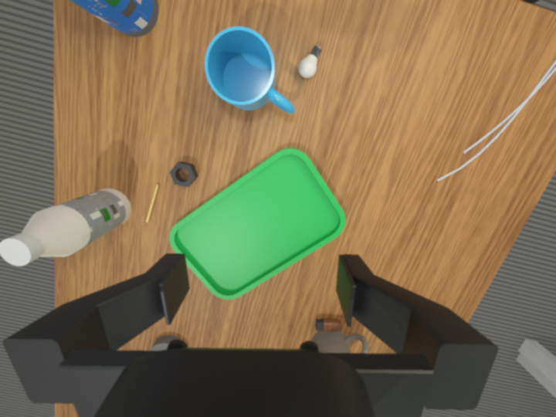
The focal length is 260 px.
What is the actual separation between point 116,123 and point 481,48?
505 millimetres

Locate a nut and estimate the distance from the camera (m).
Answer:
(177, 176), 0.375 m

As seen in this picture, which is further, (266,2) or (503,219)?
(503,219)

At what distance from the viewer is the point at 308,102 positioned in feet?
1.16

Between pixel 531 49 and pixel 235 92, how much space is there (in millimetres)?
394

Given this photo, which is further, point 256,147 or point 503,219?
point 503,219

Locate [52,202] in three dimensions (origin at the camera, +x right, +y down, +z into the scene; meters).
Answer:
(-0.940, -0.024, 1.065)

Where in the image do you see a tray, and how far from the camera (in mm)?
(259, 225), 404 mm

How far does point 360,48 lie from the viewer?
334 millimetres

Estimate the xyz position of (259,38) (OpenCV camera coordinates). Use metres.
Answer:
(-0.019, -0.172, 0.258)

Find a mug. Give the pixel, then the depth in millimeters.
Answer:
[243,69], 338 millimeters

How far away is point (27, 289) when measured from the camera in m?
1.19

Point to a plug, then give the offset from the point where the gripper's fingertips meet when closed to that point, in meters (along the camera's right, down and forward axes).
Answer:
(328, 324), offset (0.096, 0.171, 0.316)

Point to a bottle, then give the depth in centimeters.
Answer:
(67, 227), 28.5 centimeters

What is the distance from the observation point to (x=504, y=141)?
1.212ft

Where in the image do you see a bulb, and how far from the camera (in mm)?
(310, 62), 319 mm

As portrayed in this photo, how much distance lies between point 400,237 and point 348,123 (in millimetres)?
201

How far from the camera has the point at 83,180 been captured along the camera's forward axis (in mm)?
385

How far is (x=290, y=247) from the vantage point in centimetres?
41.6

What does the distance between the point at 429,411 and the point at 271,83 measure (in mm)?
1918

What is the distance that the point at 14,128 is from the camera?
0.98m

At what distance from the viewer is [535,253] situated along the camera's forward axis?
3.735 ft

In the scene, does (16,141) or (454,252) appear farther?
(16,141)
